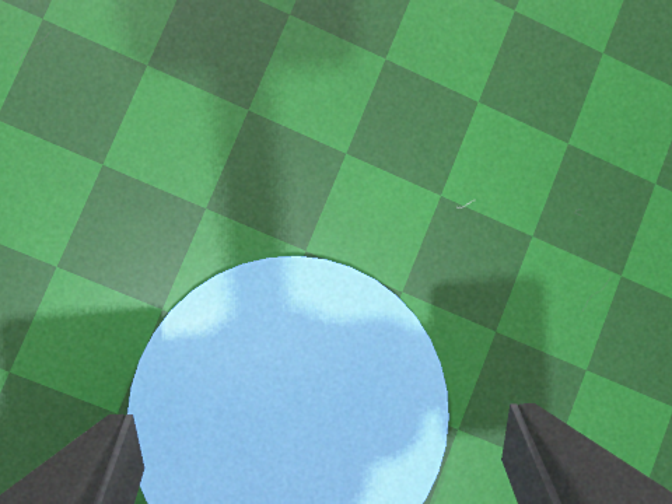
the coaster seen at (290, 392) z-depth:
179mm
excess range of point (655, 368) relative to point (21, 289):
32mm
lens-to-point (660, 191) distance:
205mm
distance the coaster seen at (290, 392) to point (16, 3):
139mm
